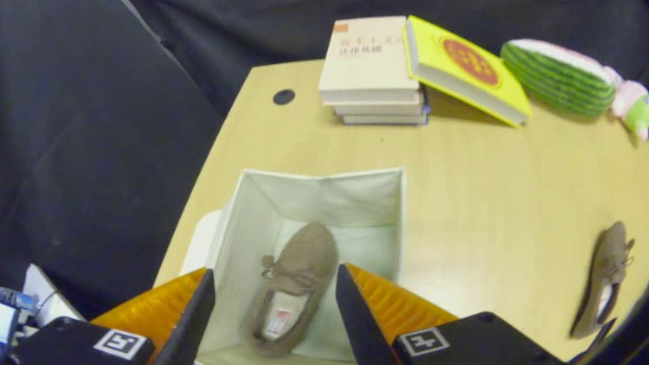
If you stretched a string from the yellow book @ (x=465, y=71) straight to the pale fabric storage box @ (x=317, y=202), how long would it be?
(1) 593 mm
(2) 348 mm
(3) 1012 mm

2

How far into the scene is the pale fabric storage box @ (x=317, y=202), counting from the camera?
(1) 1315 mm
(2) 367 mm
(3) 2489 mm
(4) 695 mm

2

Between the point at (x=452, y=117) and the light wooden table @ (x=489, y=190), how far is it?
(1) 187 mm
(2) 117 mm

1

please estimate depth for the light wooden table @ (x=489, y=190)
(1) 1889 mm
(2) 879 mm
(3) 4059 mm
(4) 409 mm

4

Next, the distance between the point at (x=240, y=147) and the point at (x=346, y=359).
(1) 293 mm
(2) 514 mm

2

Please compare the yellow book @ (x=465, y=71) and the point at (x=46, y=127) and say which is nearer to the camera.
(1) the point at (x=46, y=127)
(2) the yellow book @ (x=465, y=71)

2

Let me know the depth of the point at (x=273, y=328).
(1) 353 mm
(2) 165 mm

1

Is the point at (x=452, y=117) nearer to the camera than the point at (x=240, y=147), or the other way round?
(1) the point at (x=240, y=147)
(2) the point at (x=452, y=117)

2

